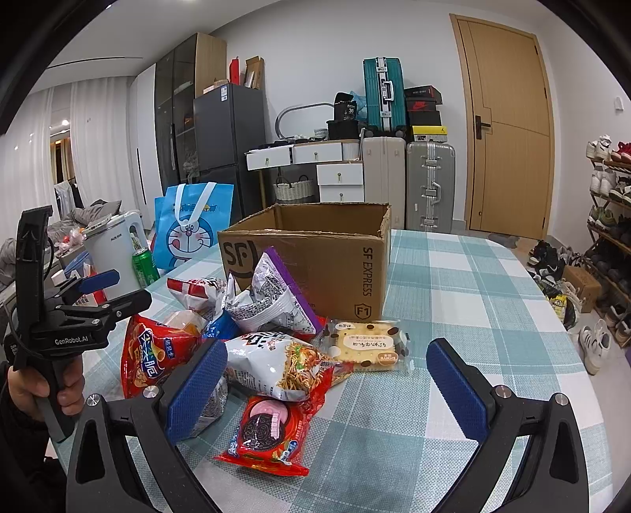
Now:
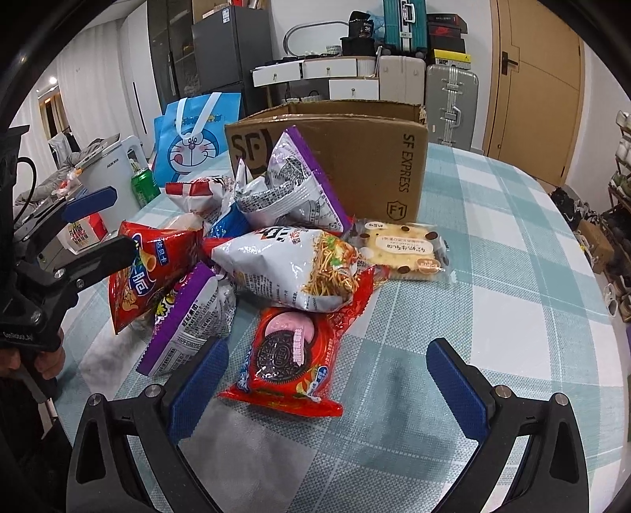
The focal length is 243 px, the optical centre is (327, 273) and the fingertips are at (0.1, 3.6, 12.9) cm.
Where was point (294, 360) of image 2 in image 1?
[272, 435]
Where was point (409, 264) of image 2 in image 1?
[371, 358]
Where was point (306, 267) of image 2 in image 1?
[280, 368]
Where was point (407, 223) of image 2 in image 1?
[373, 321]
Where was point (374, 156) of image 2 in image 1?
[340, 267]
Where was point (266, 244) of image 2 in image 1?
[250, 349]
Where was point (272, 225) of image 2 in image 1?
[256, 331]
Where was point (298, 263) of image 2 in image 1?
[273, 365]
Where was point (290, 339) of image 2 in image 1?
[269, 420]
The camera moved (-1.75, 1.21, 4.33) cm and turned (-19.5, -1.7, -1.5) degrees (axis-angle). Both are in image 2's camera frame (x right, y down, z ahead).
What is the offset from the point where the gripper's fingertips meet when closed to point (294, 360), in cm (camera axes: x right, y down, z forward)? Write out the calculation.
In image 1: (272, 435)
Lens distortion: too large to triangulate
Depth ≈ 11.4 cm
Right of the camera ≈ -1.6 cm
Down from the camera ≈ 4.3 cm
From the fingertips = (right, down, depth) − fingertips = (-1.6, 4.3, 11.4) − (0.1, 3.6, 12.9) = (-1.7, 0.7, -1.5) cm
Between the fingers? yes
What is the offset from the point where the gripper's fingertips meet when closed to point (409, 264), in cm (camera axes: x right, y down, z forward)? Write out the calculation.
In image 1: (371, 358)
Lens distortion: small
With the camera's turn undone = (371, 358) rotated by (19.5, 1.7, 1.5) degrees = (375, 273)
Parallax in x = 375 − 409 = -34 px
Pixels from centre = 375 − 327 = 48 px
Depth = (focal length × move right − pixels from centre × move ahead) ÷ parallax = (243 × (-1.75) − 48 × 4.33) ÷ (-34) = (-425.25 − 207.84) ÷ (-34) = -633.09 ÷ (-34) = 18.6 cm
Right of the camera ≈ 6.6 cm
Down from the camera ≈ -0.7 cm
From the fingertips = (right, down, depth) − fingertips = (6.6, -0.7, 18.6) − (0.1, 3.6, 12.9) = (6.5, -4.3, 5.7) cm
Between the fingers? no
